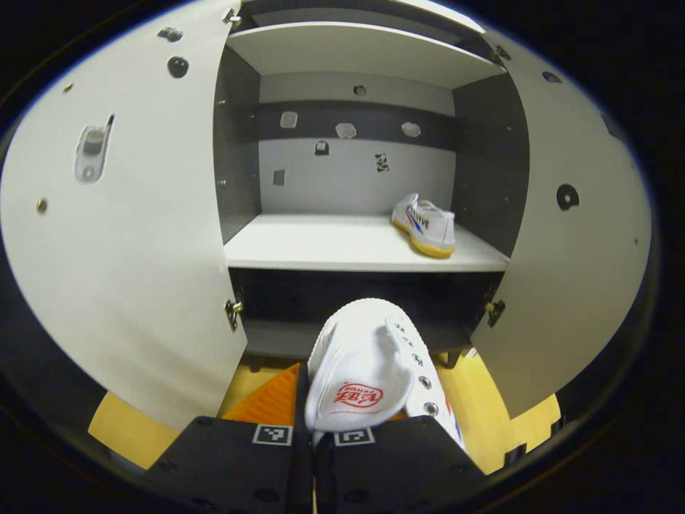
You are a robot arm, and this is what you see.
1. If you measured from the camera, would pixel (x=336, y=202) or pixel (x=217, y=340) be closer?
Pixel (x=217, y=340).
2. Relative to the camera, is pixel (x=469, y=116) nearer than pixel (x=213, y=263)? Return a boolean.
False
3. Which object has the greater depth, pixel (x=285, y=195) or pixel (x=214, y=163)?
Pixel (x=285, y=195).
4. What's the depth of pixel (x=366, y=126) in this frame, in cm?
46.1 centimetres.
